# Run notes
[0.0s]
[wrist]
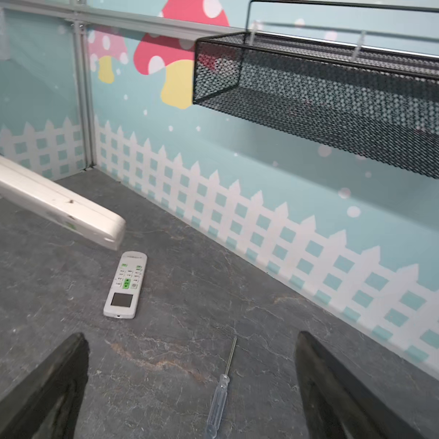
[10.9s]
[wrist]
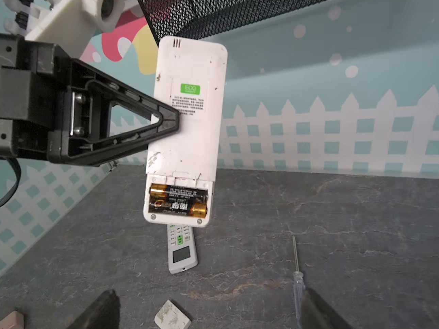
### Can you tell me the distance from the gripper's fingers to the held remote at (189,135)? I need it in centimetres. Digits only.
11.5

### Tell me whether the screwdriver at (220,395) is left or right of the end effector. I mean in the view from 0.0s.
right

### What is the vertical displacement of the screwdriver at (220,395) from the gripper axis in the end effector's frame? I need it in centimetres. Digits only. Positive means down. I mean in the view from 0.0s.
30.9

